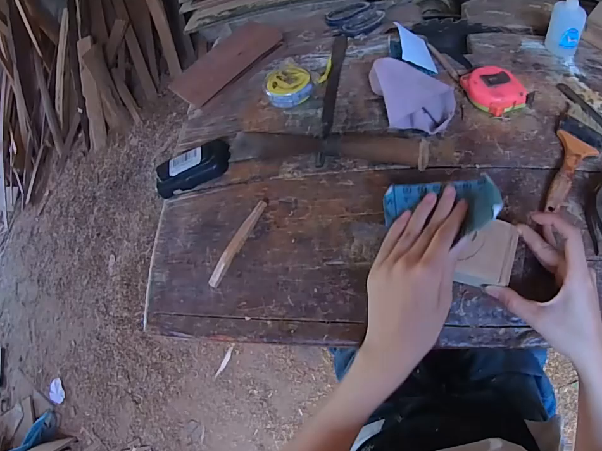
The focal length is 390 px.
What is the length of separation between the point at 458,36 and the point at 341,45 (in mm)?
193

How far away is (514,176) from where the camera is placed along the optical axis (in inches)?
14.95

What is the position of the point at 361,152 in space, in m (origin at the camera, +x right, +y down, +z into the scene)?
(0.064, -0.082, 0.424)

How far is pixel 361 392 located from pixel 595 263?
279 mm

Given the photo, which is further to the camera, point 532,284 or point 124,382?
point 124,382

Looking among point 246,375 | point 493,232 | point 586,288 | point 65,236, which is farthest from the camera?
point 65,236

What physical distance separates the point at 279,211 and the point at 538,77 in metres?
0.384

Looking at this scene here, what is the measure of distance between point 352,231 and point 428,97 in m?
0.183

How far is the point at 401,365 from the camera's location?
302mm

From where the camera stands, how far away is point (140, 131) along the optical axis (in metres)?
1.850

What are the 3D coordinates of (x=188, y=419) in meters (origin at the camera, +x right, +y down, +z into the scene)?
(-0.442, 0.674, 1.245)

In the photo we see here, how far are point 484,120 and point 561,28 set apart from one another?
8.08 inches

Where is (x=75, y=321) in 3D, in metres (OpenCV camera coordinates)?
(-1.072, 0.379, 1.546)

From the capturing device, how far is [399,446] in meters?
0.395

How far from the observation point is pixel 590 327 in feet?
0.831

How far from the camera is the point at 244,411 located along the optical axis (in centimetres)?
121.0

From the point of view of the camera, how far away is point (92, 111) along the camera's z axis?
1.861 metres

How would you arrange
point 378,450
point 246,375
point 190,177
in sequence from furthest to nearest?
point 246,375 > point 190,177 > point 378,450

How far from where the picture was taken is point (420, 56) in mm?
459

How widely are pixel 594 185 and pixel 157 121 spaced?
6.221 ft

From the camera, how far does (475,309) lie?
343 mm

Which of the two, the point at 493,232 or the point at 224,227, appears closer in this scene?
the point at 493,232

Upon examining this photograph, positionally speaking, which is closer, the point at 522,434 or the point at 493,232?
the point at 493,232
